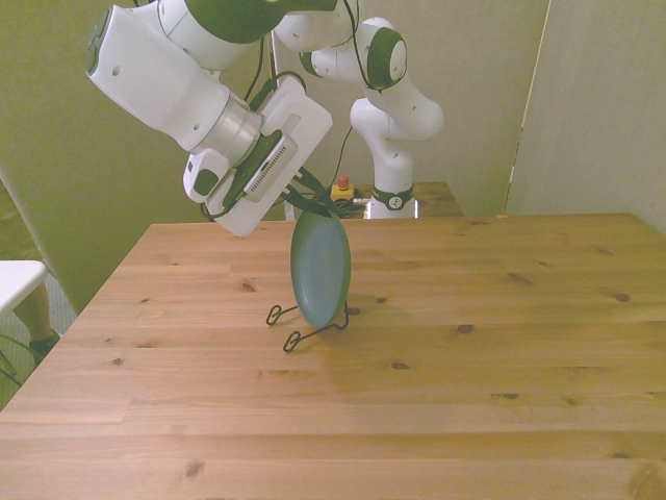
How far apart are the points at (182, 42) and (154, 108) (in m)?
0.084
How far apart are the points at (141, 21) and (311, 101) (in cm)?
19.4
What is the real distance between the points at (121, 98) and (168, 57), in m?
0.062
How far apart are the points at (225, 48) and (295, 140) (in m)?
0.128
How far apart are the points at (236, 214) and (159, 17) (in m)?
0.230
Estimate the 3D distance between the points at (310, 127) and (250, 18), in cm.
14.3
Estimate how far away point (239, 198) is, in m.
0.521
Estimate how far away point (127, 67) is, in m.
0.386
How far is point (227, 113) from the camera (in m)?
0.445
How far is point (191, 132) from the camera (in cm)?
44.1
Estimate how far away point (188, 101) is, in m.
0.421
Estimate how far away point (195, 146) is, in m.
0.453
